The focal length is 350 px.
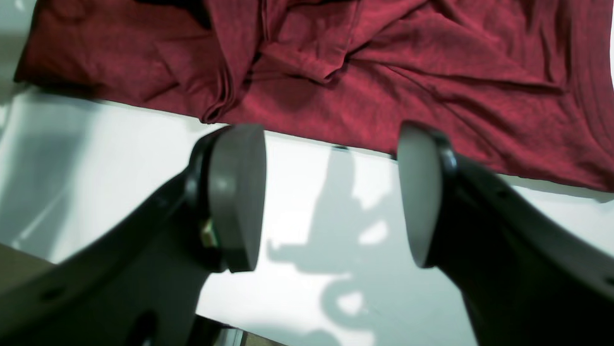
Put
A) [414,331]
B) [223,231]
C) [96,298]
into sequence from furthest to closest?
[414,331], [223,231], [96,298]

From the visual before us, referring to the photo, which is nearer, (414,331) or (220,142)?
(220,142)

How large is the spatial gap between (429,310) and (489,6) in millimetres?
267

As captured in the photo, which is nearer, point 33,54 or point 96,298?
point 96,298

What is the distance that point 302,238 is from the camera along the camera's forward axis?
281 mm

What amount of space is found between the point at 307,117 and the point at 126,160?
6.23 inches

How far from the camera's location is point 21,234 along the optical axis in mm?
301

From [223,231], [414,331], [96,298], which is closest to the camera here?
[96,298]

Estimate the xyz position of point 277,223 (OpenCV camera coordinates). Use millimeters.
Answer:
(-23, 41, 285)

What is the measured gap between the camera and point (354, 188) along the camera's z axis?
283 mm

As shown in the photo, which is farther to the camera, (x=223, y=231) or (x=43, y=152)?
(x=43, y=152)

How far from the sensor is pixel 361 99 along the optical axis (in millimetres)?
290

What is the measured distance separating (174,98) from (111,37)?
0.248 ft

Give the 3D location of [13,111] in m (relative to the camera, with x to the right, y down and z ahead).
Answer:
(-0.257, -0.054, 0.317)

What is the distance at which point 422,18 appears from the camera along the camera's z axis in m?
0.281

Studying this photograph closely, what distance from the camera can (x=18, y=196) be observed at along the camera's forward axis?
1.004 feet

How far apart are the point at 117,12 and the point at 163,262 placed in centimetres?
31.2

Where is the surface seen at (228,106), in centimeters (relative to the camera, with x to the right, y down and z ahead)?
(-6.6, -5.6, 29.6)

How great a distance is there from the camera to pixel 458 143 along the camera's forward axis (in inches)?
11.04

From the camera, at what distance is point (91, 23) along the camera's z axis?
0.307m

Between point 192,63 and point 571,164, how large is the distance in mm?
324

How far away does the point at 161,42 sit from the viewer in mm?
297

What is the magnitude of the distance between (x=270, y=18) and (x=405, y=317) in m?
0.259
